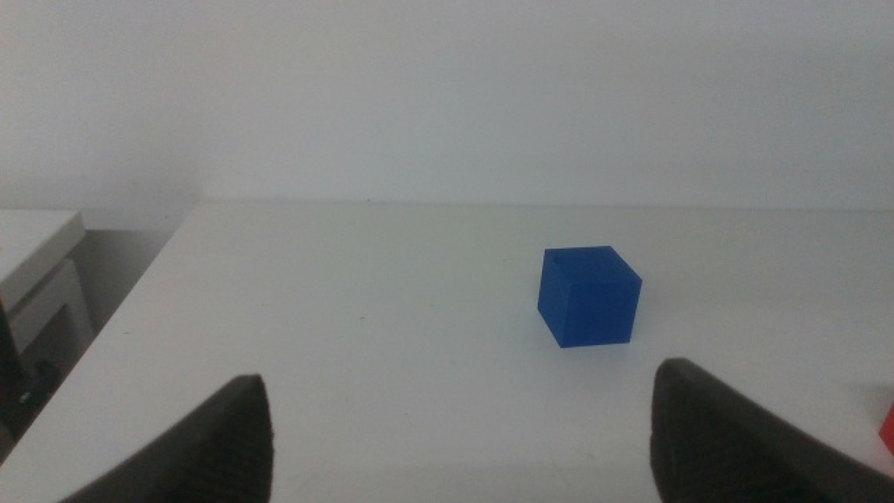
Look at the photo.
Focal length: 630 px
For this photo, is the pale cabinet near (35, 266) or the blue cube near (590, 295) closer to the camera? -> blue cube
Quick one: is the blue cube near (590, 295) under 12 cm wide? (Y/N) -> Y
